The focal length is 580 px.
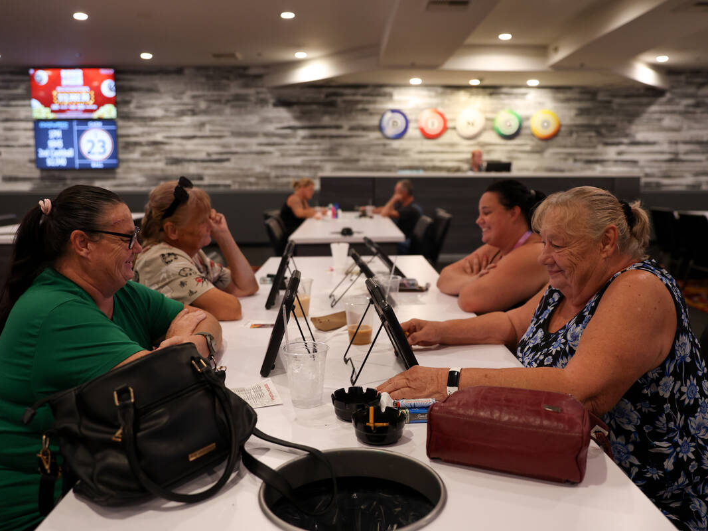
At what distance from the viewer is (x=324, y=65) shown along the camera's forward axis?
9092 mm

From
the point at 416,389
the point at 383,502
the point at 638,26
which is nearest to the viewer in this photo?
the point at 383,502

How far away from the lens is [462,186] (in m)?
8.66

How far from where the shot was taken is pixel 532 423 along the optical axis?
1.07m

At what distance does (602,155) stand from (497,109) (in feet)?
6.97

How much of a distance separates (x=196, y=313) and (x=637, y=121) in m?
10.6

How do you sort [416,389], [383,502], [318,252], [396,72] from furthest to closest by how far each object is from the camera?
1. [396,72]
2. [318,252]
3. [416,389]
4. [383,502]

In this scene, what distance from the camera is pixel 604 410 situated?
1.40 m

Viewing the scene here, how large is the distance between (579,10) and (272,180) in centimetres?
554

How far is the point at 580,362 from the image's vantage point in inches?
55.2

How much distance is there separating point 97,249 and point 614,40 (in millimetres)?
7266

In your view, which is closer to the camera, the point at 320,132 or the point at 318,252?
the point at 318,252

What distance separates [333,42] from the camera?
8.16 meters

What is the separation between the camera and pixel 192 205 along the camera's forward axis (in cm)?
240

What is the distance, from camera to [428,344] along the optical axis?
199 cm

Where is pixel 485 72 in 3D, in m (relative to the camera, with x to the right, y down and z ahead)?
(2.06, -3.03, 9.13)

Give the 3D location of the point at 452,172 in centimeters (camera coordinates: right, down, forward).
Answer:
(168, -158, 993)

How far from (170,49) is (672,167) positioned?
888cm

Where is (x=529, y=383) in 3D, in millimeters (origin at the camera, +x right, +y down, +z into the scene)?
(432, 291, 1427)

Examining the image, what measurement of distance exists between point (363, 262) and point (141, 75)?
885 cm

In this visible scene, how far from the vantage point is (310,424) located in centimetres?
134

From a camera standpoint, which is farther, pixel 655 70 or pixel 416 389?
pixel 655 70

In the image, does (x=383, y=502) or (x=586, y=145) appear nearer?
(x=383, y=502)
